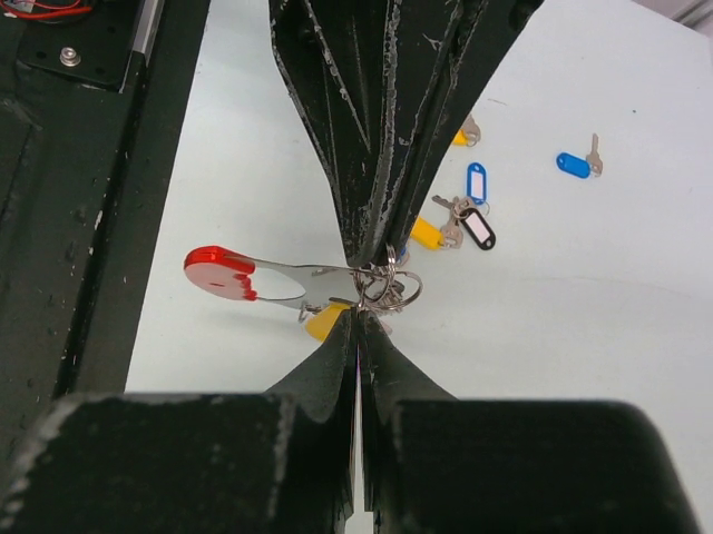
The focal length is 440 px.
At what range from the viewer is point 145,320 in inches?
12.90

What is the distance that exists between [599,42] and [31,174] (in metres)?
0.654

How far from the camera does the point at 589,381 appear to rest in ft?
1.488

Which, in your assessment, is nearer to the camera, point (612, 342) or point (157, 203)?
point (157, 203)

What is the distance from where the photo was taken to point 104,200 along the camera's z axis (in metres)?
0.332

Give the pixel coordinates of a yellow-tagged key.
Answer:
[325, 323]

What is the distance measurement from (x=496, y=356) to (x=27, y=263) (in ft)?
1.298

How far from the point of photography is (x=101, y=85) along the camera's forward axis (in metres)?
0.344

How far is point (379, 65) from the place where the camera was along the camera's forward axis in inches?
4.77

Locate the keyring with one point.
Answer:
(292,280)

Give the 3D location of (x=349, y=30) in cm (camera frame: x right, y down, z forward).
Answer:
(-0.3, -7.0, 12.6)

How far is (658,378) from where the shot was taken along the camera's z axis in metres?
0.486

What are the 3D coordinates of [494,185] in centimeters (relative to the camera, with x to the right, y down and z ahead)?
(14.2, -9.0, 46.3)

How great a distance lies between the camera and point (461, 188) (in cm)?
44.8

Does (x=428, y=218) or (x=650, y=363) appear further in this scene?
(x=650, y=363)

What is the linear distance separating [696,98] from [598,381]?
456 millimetres

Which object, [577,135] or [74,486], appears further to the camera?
[577,135]

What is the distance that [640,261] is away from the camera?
0.513 metres

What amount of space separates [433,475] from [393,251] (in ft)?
0.375
